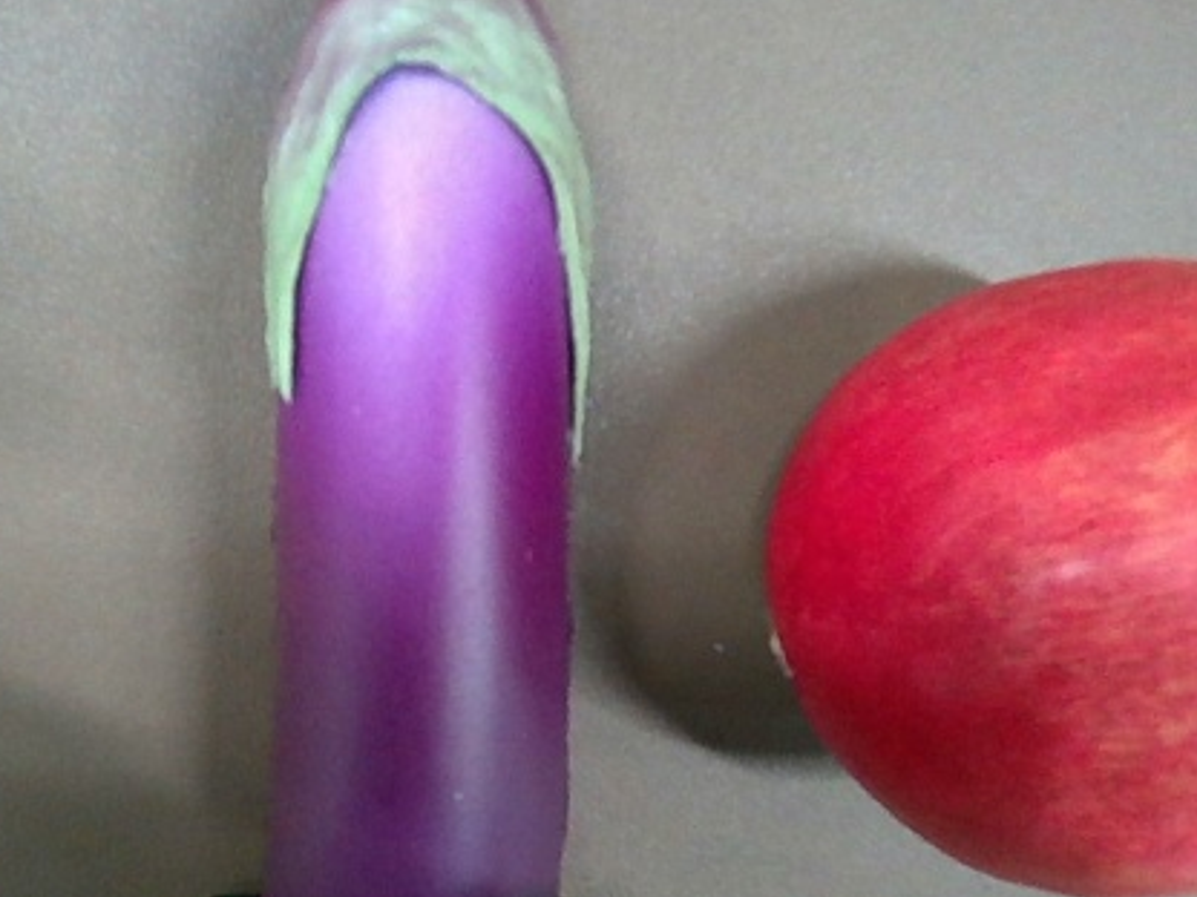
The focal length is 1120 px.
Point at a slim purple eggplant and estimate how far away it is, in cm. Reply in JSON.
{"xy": [427, 225], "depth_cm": 11.2}
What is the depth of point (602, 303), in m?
0.153
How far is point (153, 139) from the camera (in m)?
0.140
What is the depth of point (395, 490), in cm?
11.6
